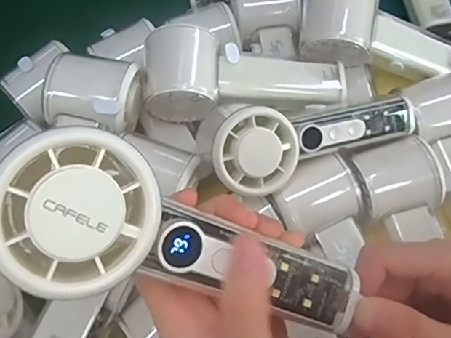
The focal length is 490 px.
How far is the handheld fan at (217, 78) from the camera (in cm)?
37.3
